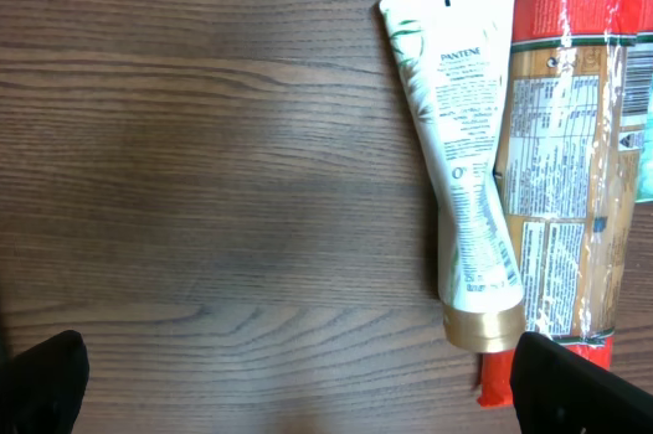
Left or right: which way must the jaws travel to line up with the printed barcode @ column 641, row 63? right
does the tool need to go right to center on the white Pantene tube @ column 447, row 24 Yes.
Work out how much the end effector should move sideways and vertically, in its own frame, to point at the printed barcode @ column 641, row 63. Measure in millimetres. right by 193, up by 49
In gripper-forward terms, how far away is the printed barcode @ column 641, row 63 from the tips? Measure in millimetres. 164
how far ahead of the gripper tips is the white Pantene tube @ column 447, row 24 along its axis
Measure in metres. 0.174
